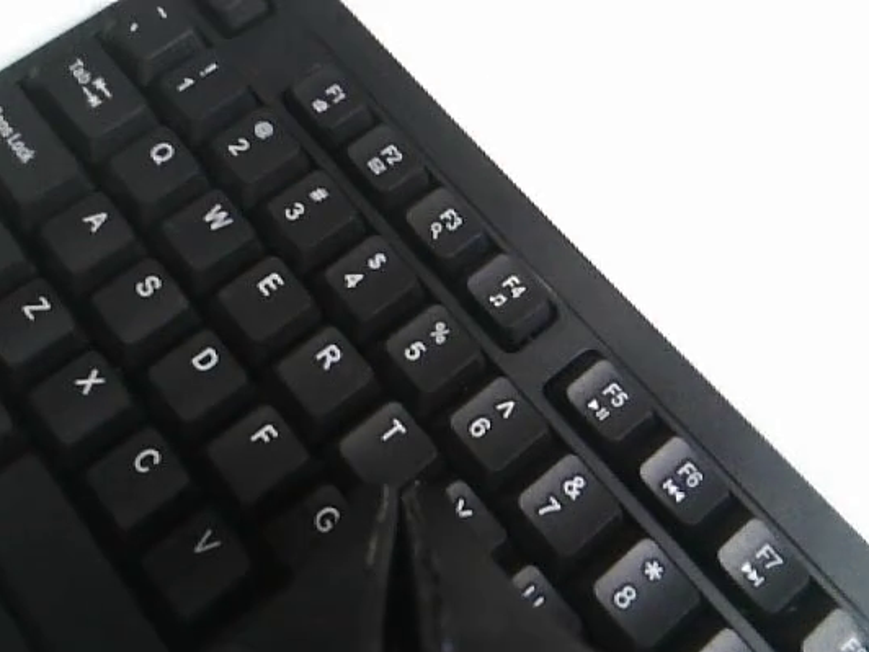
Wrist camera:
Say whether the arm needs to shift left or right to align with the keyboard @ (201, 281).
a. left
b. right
a
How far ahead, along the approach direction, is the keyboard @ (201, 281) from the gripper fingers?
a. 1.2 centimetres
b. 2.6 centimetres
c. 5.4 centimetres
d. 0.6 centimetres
c
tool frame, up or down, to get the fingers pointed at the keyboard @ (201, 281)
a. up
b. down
a
